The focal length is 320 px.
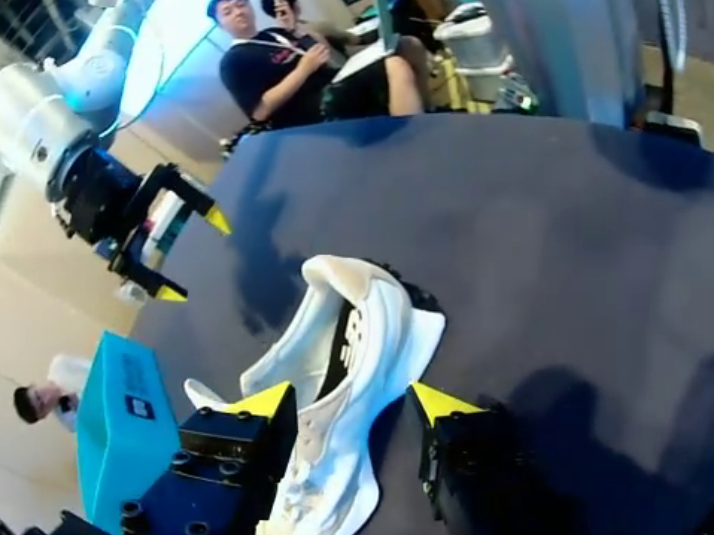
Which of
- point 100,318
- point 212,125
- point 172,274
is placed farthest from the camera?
point 100,318

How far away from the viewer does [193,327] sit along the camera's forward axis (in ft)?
1.805

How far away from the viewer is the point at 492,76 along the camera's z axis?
1.239 metres

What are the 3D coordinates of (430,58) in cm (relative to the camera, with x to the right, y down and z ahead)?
(51.8, -146.1, 181.9)

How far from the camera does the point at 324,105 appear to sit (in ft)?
3.641

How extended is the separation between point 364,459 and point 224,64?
1457mm

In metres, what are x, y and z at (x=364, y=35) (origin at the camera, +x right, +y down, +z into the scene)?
(0.053, -1.457, 1.586)

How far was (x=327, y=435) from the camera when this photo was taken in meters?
0.180

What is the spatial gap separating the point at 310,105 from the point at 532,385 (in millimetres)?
1303

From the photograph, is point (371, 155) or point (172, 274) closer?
point (371, 155)

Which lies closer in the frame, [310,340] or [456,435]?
[456,435]

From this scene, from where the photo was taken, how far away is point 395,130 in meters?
0.447

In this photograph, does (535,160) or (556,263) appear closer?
(556,263)

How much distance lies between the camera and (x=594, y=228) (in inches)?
8.53

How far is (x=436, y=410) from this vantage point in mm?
92

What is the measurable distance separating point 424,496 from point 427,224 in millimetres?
267

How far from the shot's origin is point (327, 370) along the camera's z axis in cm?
27.2

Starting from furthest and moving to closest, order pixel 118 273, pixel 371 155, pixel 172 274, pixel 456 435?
pixel 172 274 → pixel 371 155 → pixel 118 273 → pixel 456 435

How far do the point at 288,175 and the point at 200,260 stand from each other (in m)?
0.294

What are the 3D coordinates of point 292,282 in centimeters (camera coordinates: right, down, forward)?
(-8.7, 2.0, 42.1)

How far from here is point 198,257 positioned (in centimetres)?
68.6

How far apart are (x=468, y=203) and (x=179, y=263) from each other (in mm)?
753

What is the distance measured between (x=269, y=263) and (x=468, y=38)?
4.527 ft
